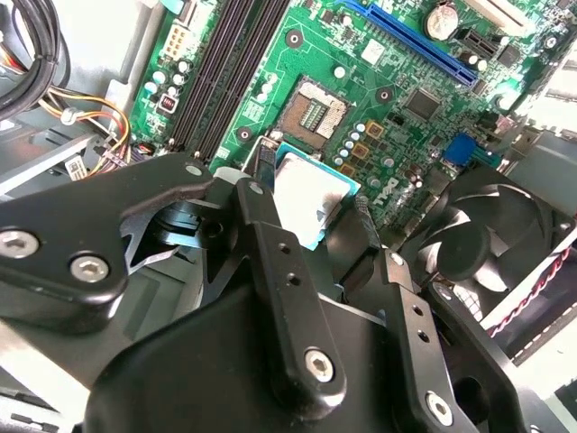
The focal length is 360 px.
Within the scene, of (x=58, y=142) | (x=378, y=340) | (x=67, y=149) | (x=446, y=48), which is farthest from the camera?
(x=58, y=142)

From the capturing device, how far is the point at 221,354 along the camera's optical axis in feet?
0.21

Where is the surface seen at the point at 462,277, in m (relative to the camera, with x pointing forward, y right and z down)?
(0.192, 0.094, 0.034)

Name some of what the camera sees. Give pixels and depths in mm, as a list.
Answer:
- black fan (478, 244): 190 mm
- cpu (302, 193): 147 mm

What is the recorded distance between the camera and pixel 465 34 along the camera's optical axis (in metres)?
0.23

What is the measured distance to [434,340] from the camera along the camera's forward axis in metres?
0.09

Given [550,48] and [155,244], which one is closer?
[155,244]

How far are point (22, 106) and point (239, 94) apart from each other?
0.421 ft

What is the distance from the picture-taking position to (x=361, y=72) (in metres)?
0.25

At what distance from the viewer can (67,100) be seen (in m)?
0.24

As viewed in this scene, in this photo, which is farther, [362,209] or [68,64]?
[68,64]

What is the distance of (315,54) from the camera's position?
243 millimetres

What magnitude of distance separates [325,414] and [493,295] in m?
0.15

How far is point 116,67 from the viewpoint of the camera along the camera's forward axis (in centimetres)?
25.7

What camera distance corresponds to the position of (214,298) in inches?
3.91

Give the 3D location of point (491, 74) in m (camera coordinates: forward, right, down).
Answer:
(0.250, 0.145, -0.099)

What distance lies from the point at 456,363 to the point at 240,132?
0.691 feet

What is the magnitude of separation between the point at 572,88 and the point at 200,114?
24.4cm
